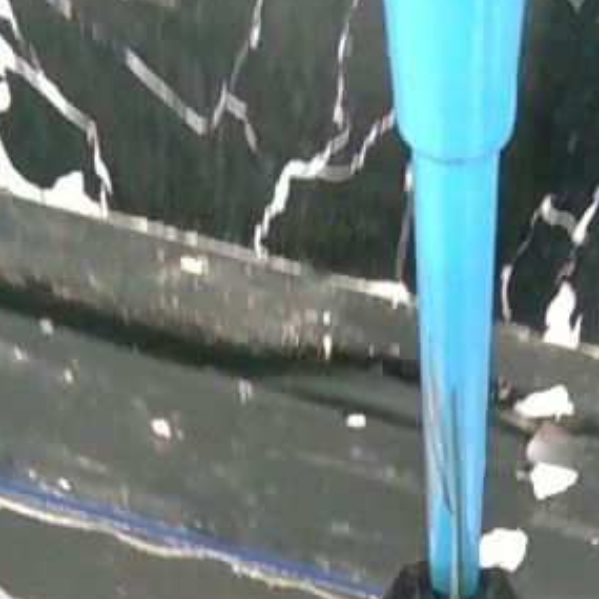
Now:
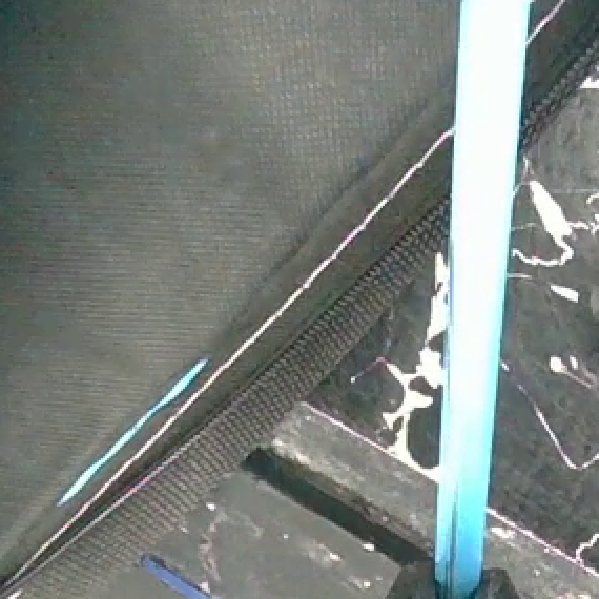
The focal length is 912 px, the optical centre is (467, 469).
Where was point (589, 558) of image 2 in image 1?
[274, 249]
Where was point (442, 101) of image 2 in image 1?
out of view
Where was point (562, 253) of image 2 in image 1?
out of view
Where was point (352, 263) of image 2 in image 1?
out of view
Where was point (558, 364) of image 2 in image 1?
out of view
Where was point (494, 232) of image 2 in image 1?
out of view
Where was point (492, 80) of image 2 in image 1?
out of view
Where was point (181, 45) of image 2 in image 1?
out of view
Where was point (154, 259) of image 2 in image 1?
out of view
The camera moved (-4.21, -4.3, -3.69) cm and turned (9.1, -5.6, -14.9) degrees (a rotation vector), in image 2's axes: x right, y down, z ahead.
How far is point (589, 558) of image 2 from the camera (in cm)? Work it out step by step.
Same point in image 1: (274, 249)
Lens distortion: small
Corrected for the turn = (274, 249) rotated by (-9.1, 5.6, 14.9) degrees = (411, 369)
Disparity in y = 369 - 558 = -189 px
Pixels from centre = 369 - 469 = -100 px
Depth = (focal length * move down - pixels from centre * move ahead) / disparity = (912 * (-4.3) - (-100) * (-3.69)) / (-189) = (-3921.6 - 369) / (-189) = -4290.6 / (-189) = 22.7 cm
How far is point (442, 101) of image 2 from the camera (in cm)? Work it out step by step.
Same point in image 1: out of view, so can't triangulate
Depth ~ 16.4 cm
